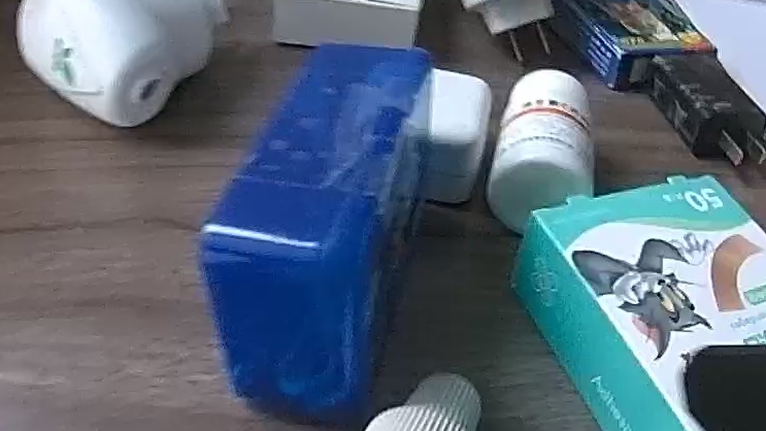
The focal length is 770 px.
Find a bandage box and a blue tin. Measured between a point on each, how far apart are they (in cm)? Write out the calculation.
Bandage box: at (667, 354), depth ~ 17.0 cm
Blue tin: at (318, 231), depth ~ 15.3 cm
Offset across the image ~ 8.4 cm
Depth offset = 17.0 - 15.3 = 1.7 cm
Straight-line distance = sqrt(offset across the image**2 + depth offset**2) = sqrt(8.4**2 + 1.7**2) = 8.6 cm
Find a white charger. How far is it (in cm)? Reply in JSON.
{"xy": [457, 137], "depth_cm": 23.0}
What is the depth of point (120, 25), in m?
0.236
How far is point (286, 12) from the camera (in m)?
0.297
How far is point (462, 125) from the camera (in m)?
0.232
